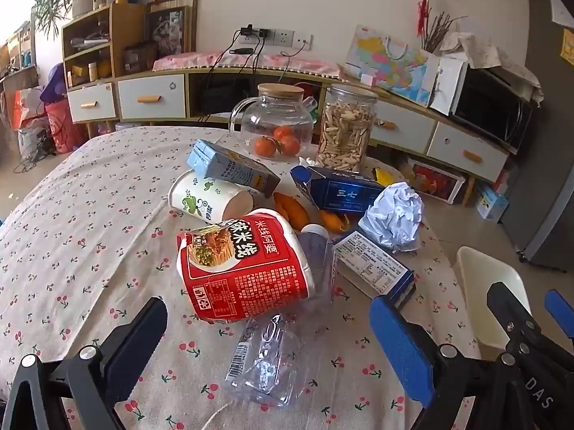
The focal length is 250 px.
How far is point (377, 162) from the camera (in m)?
0.49
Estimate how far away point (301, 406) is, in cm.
15.8
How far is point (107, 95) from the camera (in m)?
0.88
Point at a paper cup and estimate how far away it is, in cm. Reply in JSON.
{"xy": [213, 201], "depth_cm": 26.8}
